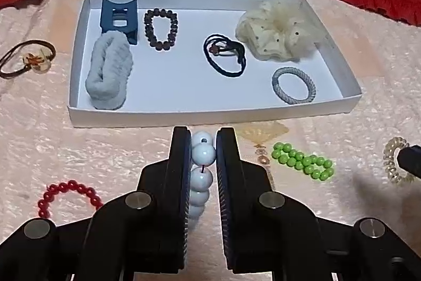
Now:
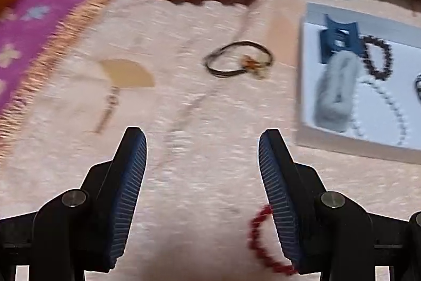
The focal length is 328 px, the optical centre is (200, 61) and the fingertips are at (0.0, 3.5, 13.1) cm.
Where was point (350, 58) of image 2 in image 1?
[115, 37]
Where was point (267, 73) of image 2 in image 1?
[49, 65]
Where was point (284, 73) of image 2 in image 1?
[64, 63]
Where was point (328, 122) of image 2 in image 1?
[98, 102]
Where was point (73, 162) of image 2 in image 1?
out of view
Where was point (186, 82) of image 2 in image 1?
out of view
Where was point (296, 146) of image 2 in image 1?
[74, 129]
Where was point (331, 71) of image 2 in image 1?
[94, 53]
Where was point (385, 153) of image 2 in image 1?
[167, 120]
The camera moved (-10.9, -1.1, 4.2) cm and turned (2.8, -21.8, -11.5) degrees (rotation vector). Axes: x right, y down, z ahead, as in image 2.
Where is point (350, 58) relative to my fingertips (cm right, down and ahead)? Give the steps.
Match in image 1: (115, 37)
Lens distortion: too large to triangulate
Depth by eye ≈ 31.4 cm
Right of the camera ≈ 15.5 cm
Down from the camera ≈ -0.3 cm
Offset = (right, down, depth) - fingertips = (15.5, -0.3, 31.4) - (0.0, 3.5, 13.1) = (15.5, -3.8, 18.3) cm
If I closed now, would that point be between the fingertips? no
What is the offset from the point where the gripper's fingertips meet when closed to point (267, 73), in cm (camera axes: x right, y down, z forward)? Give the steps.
Match in image 1: (49, 65)
Lens distortion: too large to triangulate
Depth by eye ≈ 36.2 cm
Right of the camera ≈ 7.6 cm
Down from the camera ≈ 1.3 cm
Offset = (right, down, depth) - fingertips = (7.6, 1.3, 36.2) - (0.0, 3.5, 13.1) = (7.6, -2.2, 23.1) cm
If I closed now, would that point be between the fingertips? no
